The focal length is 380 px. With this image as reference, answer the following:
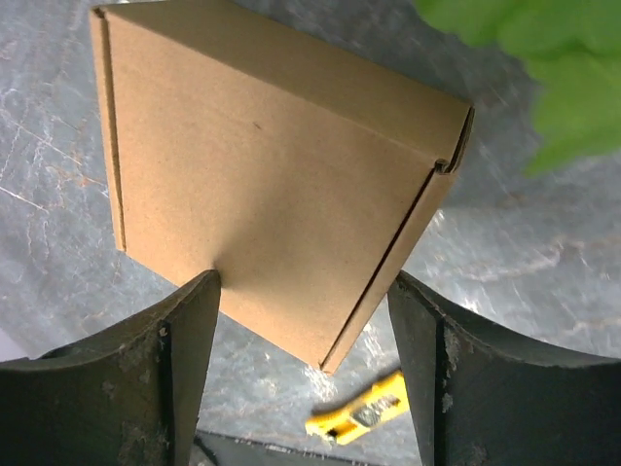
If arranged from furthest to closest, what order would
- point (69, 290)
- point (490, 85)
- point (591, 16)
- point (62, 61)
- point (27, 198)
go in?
point (69, 290) → point (27, 198) → point (62, 61) → point (490, 85) → point (591, 16)

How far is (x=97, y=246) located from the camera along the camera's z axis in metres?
0.308

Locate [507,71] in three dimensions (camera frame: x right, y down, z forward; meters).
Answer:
(0.065, -0.053, 0.125)

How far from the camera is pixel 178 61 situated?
0.105 metres

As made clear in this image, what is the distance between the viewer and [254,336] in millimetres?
279

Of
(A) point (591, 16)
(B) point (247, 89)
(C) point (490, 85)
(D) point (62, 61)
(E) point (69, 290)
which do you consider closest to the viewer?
(A) point (591, 16)

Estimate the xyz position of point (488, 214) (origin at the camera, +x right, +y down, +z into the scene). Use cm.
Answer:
(7.2, -0.8, 15.4)

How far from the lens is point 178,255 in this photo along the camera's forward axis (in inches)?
6.02

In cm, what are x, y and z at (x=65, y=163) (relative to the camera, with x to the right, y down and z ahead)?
(-17.1, -4.8, 26.3)

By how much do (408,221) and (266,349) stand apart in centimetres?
21.2

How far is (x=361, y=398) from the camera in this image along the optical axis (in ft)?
0.826

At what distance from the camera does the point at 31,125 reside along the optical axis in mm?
256

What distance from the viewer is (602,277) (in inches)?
5.83

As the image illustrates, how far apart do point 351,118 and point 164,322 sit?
0.069 metres

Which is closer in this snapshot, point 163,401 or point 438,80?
point 163,401

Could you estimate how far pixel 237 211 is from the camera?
0.125 metres

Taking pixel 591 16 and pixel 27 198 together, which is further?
pixel 27 198

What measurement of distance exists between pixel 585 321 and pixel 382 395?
121 mm

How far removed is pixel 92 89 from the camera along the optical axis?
0.695 feet

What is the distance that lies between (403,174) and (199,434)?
1.518ft

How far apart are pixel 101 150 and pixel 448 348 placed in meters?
0.235

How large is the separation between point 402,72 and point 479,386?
11.0 cm

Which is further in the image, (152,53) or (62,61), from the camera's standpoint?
(62,61)
